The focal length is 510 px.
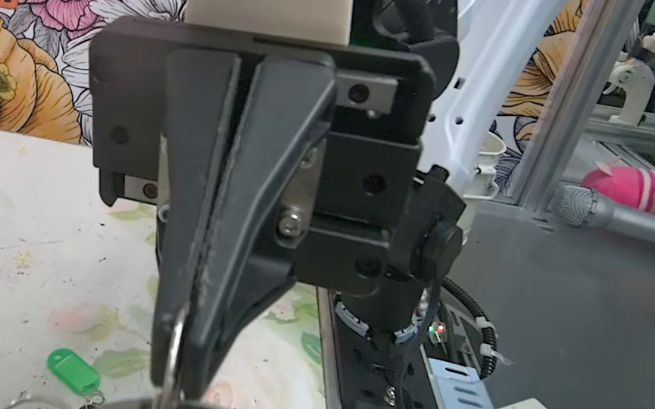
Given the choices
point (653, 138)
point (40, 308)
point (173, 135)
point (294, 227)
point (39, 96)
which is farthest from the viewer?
point (653, 138)

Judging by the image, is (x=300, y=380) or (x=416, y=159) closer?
(x=416, y=159)

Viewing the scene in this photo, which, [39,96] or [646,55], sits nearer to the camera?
[39,96]

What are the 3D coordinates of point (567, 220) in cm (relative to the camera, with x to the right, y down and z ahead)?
(28.8, 1.6, 77.8)

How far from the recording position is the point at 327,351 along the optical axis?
462 millimetres

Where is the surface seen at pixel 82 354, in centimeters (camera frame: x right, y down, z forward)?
(-19.3, 11.4, 37.8)

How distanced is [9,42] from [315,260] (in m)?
0.72

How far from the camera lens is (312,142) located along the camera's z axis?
12.9cm

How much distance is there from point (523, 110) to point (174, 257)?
72.9cm

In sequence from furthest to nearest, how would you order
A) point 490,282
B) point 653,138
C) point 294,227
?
point 653,138 > point 490,282 > point 294,227

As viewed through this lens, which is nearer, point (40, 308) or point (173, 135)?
point (173, 135)

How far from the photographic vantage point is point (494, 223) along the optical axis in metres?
0.74

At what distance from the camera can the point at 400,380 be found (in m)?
0.43

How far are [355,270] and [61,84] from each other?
69.5cm

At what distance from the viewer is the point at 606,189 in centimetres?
79.1

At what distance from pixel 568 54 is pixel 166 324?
0.74 metres

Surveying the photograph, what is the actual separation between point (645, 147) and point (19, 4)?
1095mm

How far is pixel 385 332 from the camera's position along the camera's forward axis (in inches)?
18.84

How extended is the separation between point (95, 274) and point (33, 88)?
0.41 metres

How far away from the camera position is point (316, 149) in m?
0.14

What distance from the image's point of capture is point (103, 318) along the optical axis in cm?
41.6

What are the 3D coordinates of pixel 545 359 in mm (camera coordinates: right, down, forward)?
(180, 126, 539)

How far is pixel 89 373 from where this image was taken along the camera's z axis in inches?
14.35
